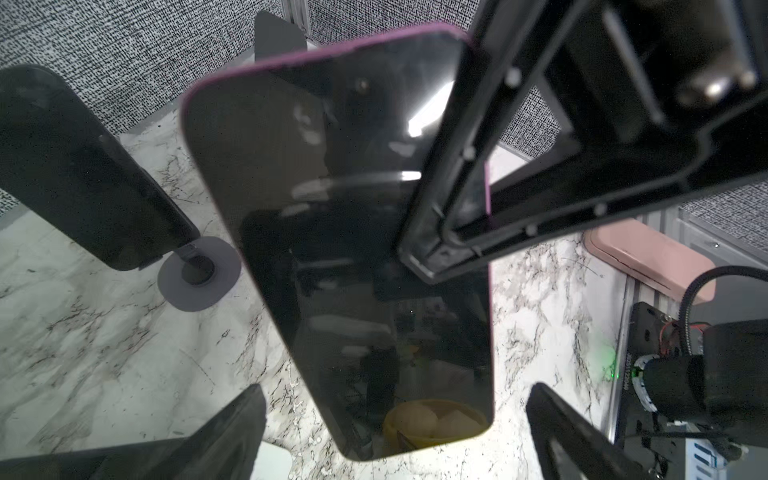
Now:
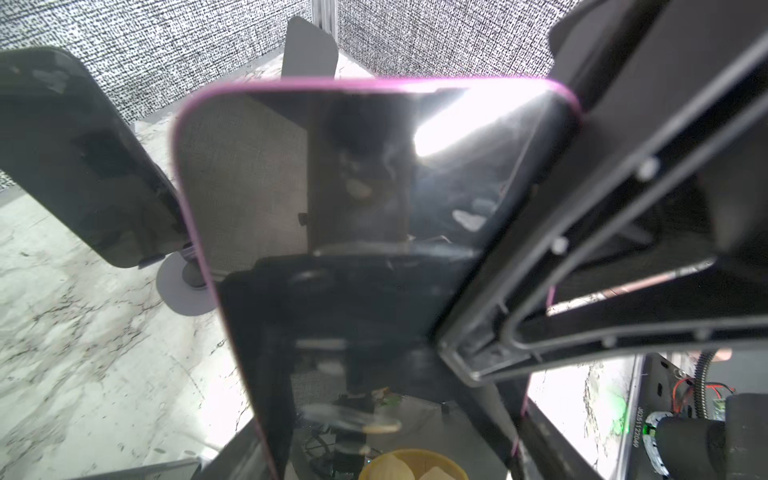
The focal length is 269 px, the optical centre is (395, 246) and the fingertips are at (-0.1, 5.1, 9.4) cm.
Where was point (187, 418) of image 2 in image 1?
[201, 403]
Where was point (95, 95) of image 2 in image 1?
[78, 109]
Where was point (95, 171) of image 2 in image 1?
[87, 181]
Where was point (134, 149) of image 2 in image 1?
[123, 158]
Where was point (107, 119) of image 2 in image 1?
[93, 132]
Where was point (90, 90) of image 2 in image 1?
[73, 103]
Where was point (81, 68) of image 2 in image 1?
[62, 83]
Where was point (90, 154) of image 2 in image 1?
[81, 165]
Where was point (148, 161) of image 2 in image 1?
[137, 169]
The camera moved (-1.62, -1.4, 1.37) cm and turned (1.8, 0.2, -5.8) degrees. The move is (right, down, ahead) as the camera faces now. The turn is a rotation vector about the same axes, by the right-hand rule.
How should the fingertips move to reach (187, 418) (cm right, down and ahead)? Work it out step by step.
In image 1: (201, 403)
Lens distortion: small
With the camera's turn undone = (201, 403) rotated by (-1.8, -0.2, 5.8) degrees = (180, 394)
Shift in y = 394 - 418 = -24 px
Pixels from centre = 394 - 246 = 148 px
Depth = (focal length * move down - pixels from centre * move ahead) / shift = (269 * (-1.4) - 148 * 1.37) / (-24) = (-376.6 - 202.76) / (-24) = -579.36 / (-24) = 24.1 cm
Right of the camera ≈ -18.8 cm
Down from the camera ≈ 14.4 cm
Offset = (right, down, depth) - fingertips = (-18.8, 14.4, 24.1) - (-0.1, 5.1, 9.4) = (-18.7, 9.3, 14.7) cm
Between the fingers? no
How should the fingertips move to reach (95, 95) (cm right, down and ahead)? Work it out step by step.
In image 1: (78, 109)
Lens distortion: small
With the camera's turn undone = (78, 109) rotated by (-1.8, -0.2, 5.8) degrees = (96, 88)
Shift in y = 88 - 95 = -7 px, too small to triangulate
Depth ≈ 17.0 cm
Right of the camera ≈ -19.0 cm
Down from the camera ≈ -8.9 cm
Offset = (right, down, depth) - fingertips = (-19.0, -8.9, 17.0) - (-0.1, 5.1, 9.4) = (-18.9, -14.0, 7.6) cm
Between the fingers? no
